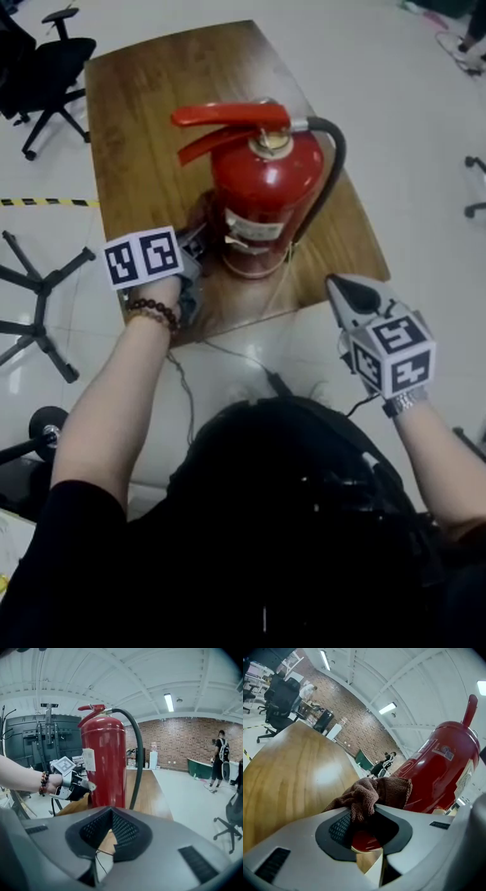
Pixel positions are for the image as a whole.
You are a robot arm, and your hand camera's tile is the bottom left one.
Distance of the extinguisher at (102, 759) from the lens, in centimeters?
15.8 centimeters

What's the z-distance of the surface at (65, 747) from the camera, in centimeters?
85.2 centimeters

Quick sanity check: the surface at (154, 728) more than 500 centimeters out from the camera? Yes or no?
no

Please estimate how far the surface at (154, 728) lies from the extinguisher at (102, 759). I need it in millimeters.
4088 millimeters

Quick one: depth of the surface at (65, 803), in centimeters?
126.1 centimeters

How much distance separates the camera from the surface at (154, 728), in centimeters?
325.1 centimeters

